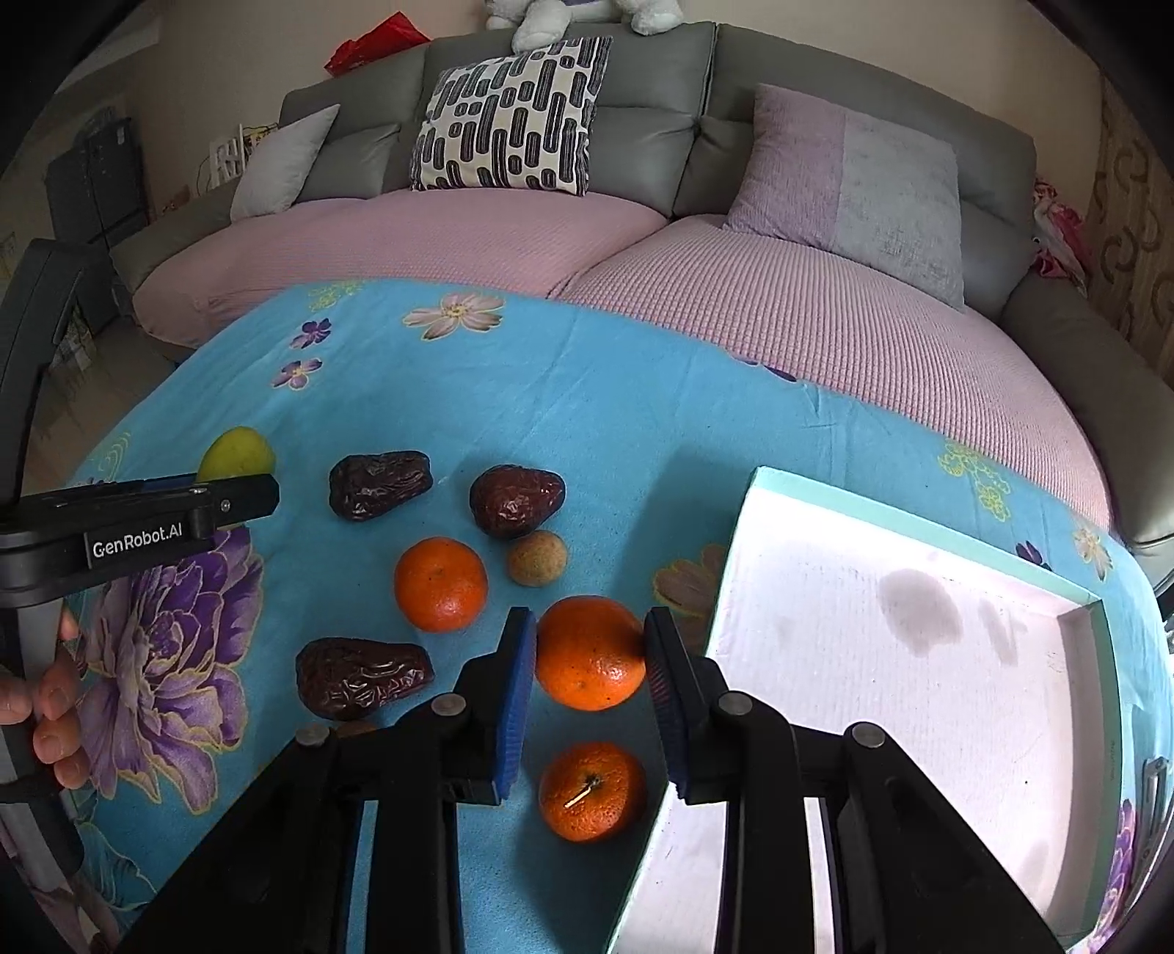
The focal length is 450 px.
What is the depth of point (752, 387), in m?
0.281
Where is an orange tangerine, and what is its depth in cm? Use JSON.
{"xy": [589, 652], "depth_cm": 11.0}
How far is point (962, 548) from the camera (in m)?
0.174
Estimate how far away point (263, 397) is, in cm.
26.8
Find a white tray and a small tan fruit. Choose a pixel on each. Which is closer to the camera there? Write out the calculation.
White tray: at (888, 661), depth ≈ 16.0 cm
Small tan fruit: at (536, 558), depth ≈ 18.1 cm
Comparison: 16.0 < 18.1
Closer: white tray
